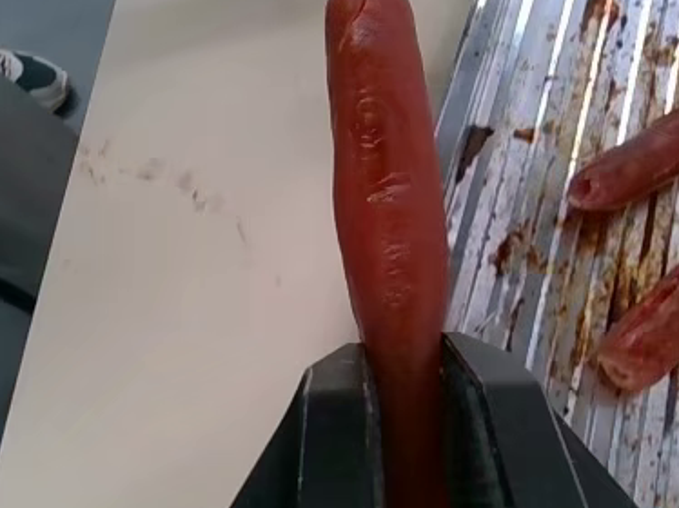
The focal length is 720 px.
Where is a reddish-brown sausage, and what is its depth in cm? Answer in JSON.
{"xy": [387, 184], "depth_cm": 9.3}
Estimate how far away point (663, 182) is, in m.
0.202
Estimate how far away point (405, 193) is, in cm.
9.3
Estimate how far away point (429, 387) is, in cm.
8.8
